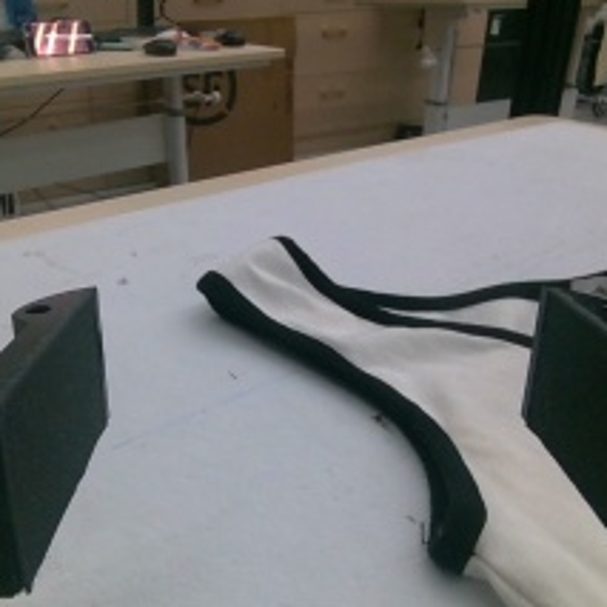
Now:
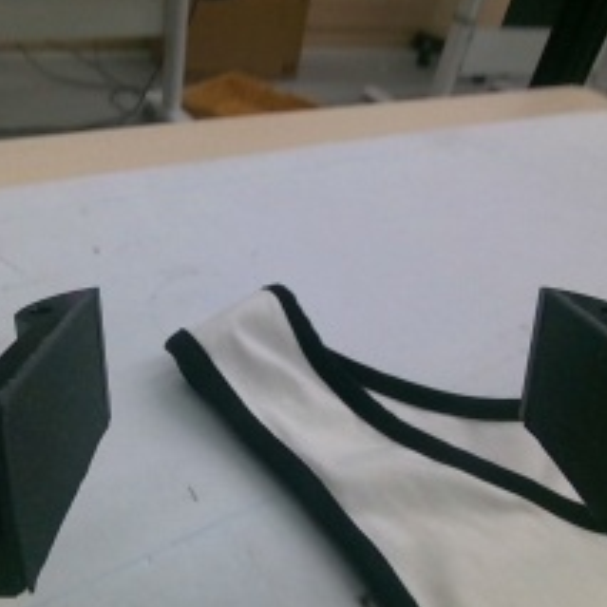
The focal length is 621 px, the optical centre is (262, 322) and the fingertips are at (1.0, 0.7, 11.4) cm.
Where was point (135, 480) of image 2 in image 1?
[186, 372]
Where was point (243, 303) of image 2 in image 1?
[254, 247]
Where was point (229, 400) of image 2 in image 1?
[251, 312]
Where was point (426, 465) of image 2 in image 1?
[416, 330]
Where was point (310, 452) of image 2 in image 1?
[321, 333]
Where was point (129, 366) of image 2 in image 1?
[168, 312]
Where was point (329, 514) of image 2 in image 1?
[342, 371]
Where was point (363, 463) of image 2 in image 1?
[365, 335]
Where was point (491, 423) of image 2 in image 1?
[469, 307]
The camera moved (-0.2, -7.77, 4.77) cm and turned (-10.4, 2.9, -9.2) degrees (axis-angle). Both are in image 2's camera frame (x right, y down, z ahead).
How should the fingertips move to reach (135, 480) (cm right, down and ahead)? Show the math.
In image 1: (186, 372)
Lens distortion: small
Corrected for the turn = (186, 372) rotated by (10.4, -2.9, 9.2) degrees = (156, 244)
Parallax in y = 244 - 480 = -236 px
Pixels from centre = 244 - 322 = -78 px
Depth = (focal length * move down - pixels from centre * move ahead) / parallax = (621 * (-7.77) - (-78) * 4.77) / (-236) = (-4825.17 - (-372.06)) / (-236) = -4453.11 / (-236) = 18.9 cm
Right of the camera = (x - centre x) * depth / focal length = (135 - 262) * 18.9 / 621 = -3.9 cm
Down from the camera = (y - centre y) * depth / focal length = (480 - 322) * 18.9 / 621 = 4.8 cm
Offset = (right, down, depth) - fingertips = (-3.9, 4.8, 18.9) - (1.0, 0.7, 11.4) = (-4.9, 4.1, 7.5) cm
If I closed now, would that point be between the fingertips? no
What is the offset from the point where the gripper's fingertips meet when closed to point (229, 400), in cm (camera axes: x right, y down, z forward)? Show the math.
In image 1: (251, 312)
Lens distortion: small
Corrected for the turn = (251, 312) rotated by (10.4, -2.9, 9.2) degrees = (230, 194)
Parallax in y = 194 - 400 = -206 px
Pixels from centre = 194 - 322 = -128 px
Depth = (focal length * move down - pixels from centre * move ahead) / parallax = (621 * (-7.77) - (-128) * 4.77) / (-206) = (-4825.17 - (-610.56)) / (-206) = -4214.61 / (-206) = 20.5 cm
Right of the camera = (x - centre x) * depth / focal length = (229 - 262) * 20.5 / 621 = -1.1 cm
Down from the camera = (y - centre y) * depth / focal length = (400 - 322) * 20.5 / 621 = 2.6 cm
Offset = (right, down, depth) - fingertips = (-1.1, 2.6, 20.5) - (1.0, 0.7, 11.4) = (-2.1, 1.9, 9.1) cm
If I closed now, would that point be between the fingertips? no
